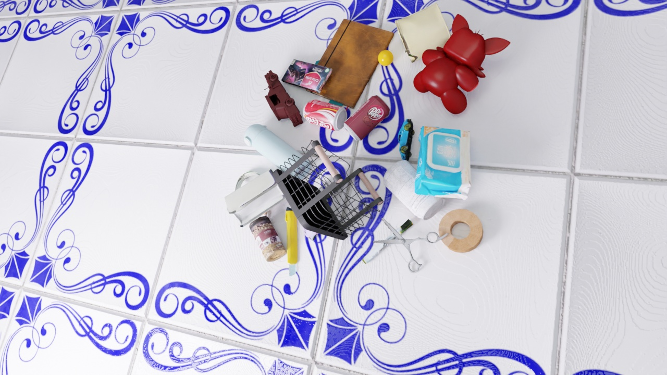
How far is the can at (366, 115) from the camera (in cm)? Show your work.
Opposite edges: (350, 134), (384, 102)
Real span parallel to the image plane ~ 11.9 cm
Span in the image = sqrt((384 - 350)**2 + (134 - 102)**2) = 47 px
Focal length ~ 480 px
Depth = focal length * real span / span in the image = 480 * 11.9 / 47 = 121.5 cm
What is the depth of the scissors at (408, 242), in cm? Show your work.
Opposite edges: (374, 242), (448, 233)
Real span parallel to the image plane ~ 16.6 cm
Span in the image = sqrt((448 - 374)**2 + (242 - 233)**2) = 75 px
Depth = focal length * real span / span in the image = 480 * 16.6 / 75 = 106.2 cm
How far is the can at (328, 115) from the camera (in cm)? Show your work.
Opposite edges: (304, 107), (347, 119)
Real span parallel to the image plane ~ 11.6 cm
Span in the image = sqrt((347 - 304)**2 + (119 - 107)**2) = 45 px
Depth = focal length * real span / span in the image = 480 * 11.6 / 45 = 123.7 cm
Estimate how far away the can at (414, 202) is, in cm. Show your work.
Opposite edges: (390, 167), (435, 214)
Real span parallel to the image plane ~ 14.9 cm
Span in the image = sqrt((435 - 390)**2 + (214 - 167)**2) = 65 px
Depth = focal length * real span / span in the image = 480 * 14.9 / 65 = 110.0 cm
